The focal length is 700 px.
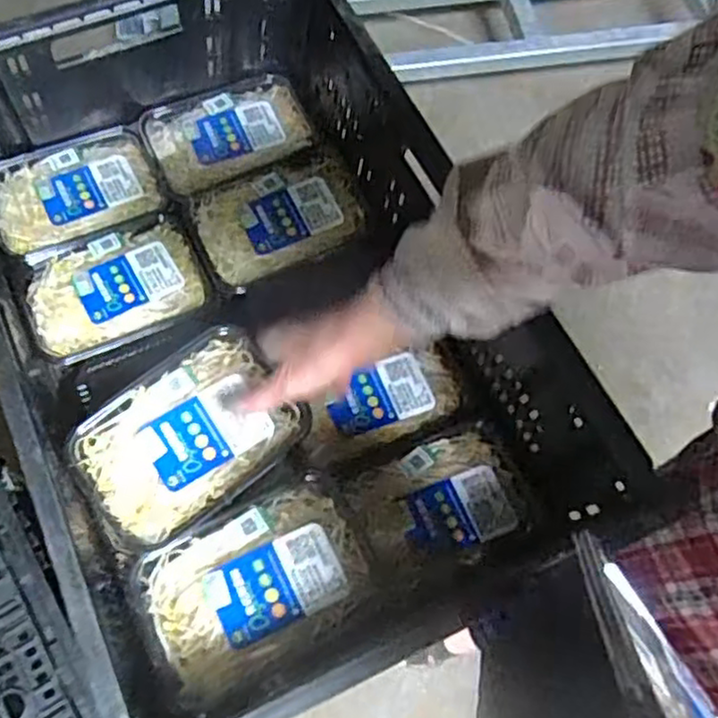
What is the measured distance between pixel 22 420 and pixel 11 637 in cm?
18.4

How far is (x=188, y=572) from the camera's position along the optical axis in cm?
54.4

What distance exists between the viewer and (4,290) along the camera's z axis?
0.646 meters

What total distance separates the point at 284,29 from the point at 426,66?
712 mm

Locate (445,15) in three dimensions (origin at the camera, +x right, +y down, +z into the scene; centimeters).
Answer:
(18.2, -74.9, 154.6)

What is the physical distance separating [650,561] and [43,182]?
683 millimetres

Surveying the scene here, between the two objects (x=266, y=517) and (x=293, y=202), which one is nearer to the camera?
(x=266, y=517)

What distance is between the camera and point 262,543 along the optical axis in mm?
551

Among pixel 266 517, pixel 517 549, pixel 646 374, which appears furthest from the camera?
pixel 646 374

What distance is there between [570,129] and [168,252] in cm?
43.2

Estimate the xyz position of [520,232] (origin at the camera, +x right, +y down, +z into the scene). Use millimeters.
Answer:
(88, -71, 407)

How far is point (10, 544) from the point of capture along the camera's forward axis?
21.25 inches

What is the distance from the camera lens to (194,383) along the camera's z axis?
575 mm

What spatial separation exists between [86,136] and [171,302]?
0.226 metres

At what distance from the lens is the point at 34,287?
0.669 meters

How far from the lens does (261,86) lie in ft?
2.604

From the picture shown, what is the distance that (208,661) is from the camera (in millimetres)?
518

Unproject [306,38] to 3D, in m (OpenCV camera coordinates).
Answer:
(-0.060, -0.353, 0.758)

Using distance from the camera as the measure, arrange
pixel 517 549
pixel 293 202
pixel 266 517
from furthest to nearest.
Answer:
pixel 293 202 > pixel 517 549 > pixel 266 517

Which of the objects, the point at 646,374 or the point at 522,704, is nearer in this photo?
the point at 522,704

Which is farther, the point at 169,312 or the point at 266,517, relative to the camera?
the point at 169,312

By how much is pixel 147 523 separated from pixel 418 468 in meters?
0.251

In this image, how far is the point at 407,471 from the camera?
0.653 metres
